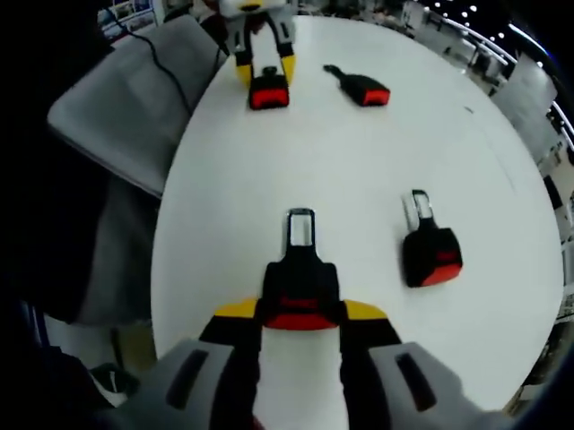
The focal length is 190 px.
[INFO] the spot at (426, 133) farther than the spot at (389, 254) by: 6.1 cm
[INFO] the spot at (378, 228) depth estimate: 15.1 cm
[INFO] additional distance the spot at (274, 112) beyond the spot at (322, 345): 9.3 cm
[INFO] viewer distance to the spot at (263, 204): 16.1 cm
